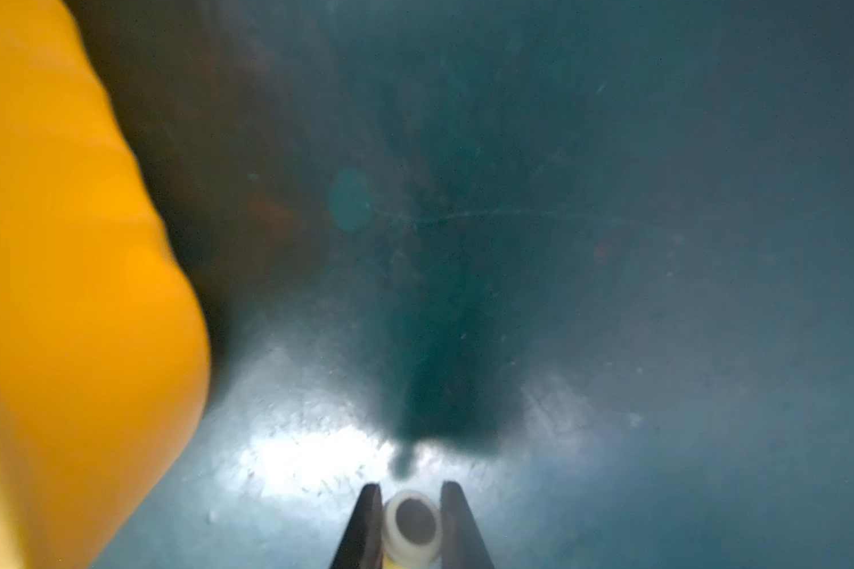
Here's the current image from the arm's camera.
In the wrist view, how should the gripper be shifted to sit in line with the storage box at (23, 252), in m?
Left 0.057 m, then up 0.067 m.
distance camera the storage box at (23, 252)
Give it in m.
Approx. 0.058 m.
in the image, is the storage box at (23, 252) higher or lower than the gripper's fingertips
Higher.
